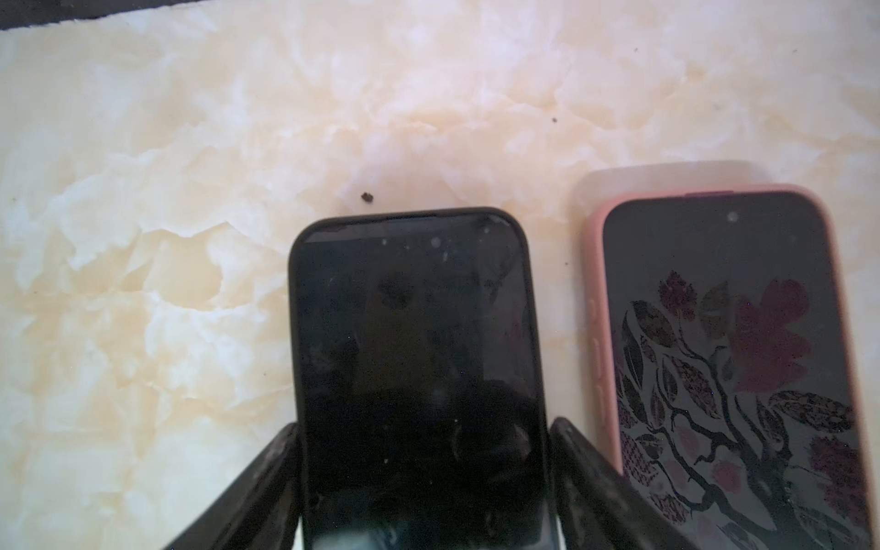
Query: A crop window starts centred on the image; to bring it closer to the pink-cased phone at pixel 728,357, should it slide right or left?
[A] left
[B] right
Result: B
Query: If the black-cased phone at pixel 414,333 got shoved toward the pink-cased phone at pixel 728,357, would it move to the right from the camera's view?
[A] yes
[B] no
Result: A
